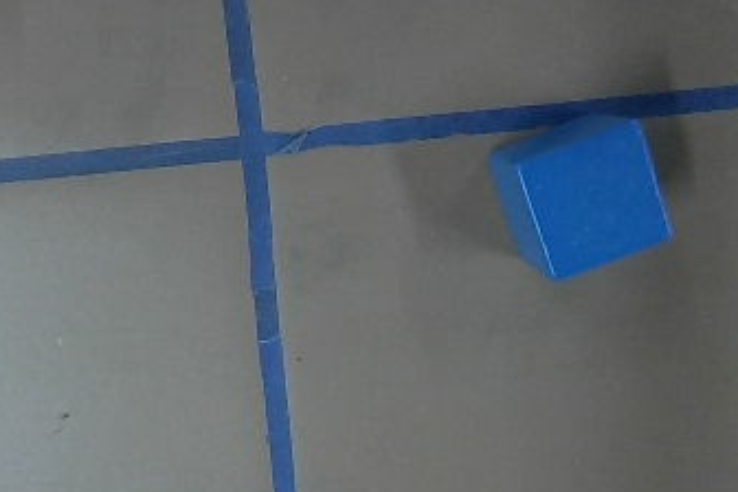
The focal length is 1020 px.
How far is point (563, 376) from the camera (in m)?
0.452
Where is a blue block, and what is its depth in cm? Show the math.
Pixel: (576, 185)
Edges: (511, 221), (653, 168)
Apparent span = sqrt((653 - 511)^2 + (221 - 168)^2) = 152 px
True span: about 5.7 cm
Distance = focal length * true span / apparent span = 1020 * 5.7 / 152 = 38.2 cm
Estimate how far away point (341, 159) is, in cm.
42.7
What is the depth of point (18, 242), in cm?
43.1
